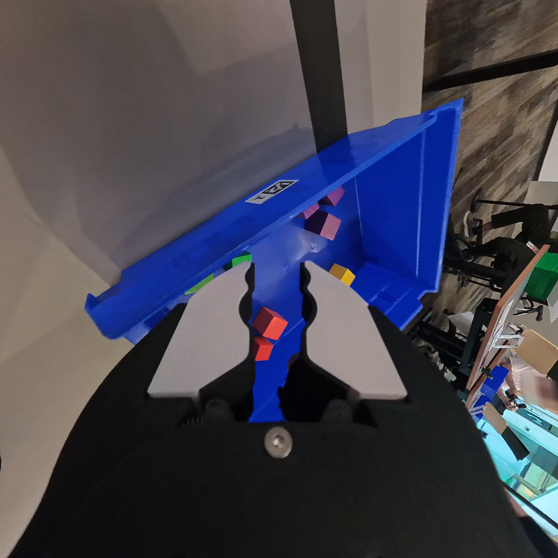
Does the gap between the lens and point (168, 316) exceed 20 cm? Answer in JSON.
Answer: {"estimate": false}
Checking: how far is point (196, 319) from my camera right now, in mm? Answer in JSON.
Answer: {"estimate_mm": 86}
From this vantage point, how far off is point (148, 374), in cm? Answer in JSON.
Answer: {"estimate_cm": 6.7}
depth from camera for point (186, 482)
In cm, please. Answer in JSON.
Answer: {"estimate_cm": 4.4}
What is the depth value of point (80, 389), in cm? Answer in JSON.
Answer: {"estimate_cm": 19.4}
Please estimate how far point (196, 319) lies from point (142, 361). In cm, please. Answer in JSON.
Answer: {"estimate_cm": 2.1}
